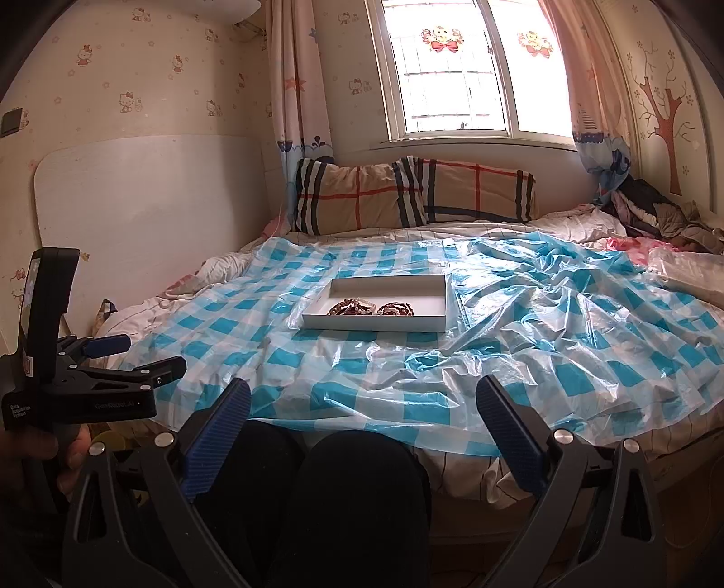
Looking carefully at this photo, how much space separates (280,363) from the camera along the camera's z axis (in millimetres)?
434

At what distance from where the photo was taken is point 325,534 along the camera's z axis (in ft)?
0.55

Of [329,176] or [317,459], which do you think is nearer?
[317,459]

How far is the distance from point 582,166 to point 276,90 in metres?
1.66

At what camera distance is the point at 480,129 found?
1265 millimetres

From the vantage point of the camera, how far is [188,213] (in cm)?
97.8

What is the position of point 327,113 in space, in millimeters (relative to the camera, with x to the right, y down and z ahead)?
(-197, -1048, 1267)

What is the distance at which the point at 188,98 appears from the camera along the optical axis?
82.1 centimetres

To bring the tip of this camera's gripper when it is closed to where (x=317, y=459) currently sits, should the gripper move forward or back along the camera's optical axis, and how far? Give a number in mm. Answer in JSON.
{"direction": "forward", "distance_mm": 113}

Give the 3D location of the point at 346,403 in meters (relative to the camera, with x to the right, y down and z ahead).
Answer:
(-0.020, 0.118, 0.314)

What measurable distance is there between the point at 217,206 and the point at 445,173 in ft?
3.59

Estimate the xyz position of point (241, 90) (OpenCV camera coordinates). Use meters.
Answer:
(-0.722, -1.265, 1.170)

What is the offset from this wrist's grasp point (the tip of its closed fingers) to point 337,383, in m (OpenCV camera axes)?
(-0.035, 0.068, 0.226)

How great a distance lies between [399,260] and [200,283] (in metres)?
0.68

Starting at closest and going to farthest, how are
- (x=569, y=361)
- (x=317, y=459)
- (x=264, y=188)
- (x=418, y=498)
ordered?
(x=418, y=498), (x=317, y=459), (x=569, y=361), (x=264, y=188)

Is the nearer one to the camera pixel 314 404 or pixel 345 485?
pixel 345 485

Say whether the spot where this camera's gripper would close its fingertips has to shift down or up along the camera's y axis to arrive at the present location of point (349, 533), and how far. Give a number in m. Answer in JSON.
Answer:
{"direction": "down", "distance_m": 0.148}

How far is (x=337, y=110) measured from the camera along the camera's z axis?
1250 millimetres

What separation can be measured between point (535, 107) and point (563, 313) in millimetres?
1420

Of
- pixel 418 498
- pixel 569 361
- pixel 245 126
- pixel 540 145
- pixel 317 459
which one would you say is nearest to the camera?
pixel 418 498

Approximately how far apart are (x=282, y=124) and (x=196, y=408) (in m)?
1.32

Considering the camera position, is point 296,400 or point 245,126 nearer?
point 296,400

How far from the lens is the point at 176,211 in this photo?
35.83 inches

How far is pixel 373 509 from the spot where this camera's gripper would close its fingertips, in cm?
14.9

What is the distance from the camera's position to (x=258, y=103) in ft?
4.18

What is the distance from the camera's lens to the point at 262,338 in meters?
0.56

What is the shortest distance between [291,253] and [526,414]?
1115 mm
